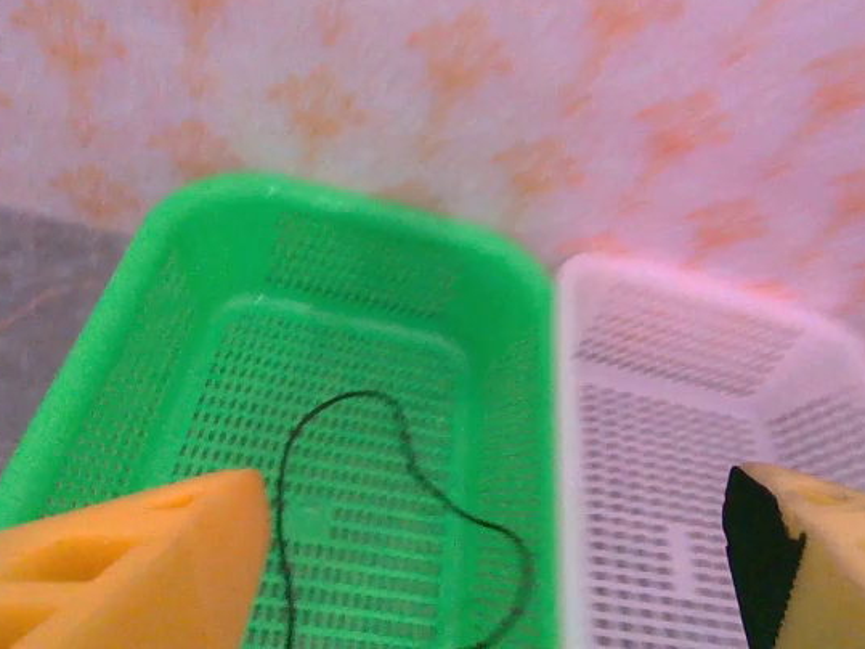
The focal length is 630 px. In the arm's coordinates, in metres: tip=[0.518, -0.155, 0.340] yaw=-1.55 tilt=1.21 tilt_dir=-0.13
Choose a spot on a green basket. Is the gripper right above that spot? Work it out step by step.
Green basket: at (262, 296)
Spot straight below the gripper: below the picture
Error right in the picture ≈ -0.062 m
Error up in the picture ≈ 0.254 m
Picture right, in the arm's axes = (cos(yaw), sin(yaw)) = (cos(-1.55), sin(-1.55)) = (0.021, -1.000)
Picture up, in the arm's axes = (-sin(yaw), cos(yaw)) = (1.000, 0.021)
Move = error right * picture right + error up * picture up = -0.062 * (0.021, -1.000) + 0.254 * (1.000, 0.021) = (0.253, 0.067) m
Target = tip + move = (0.518, -0.155) + (0.253, 0.067) = (0.771, -0.088) m
Length of the move = sqrt(0.253^2 + 0.067^2) = 0.262 m
Lined up (within 0.02 m)? 0.262 >= 0.02, so no
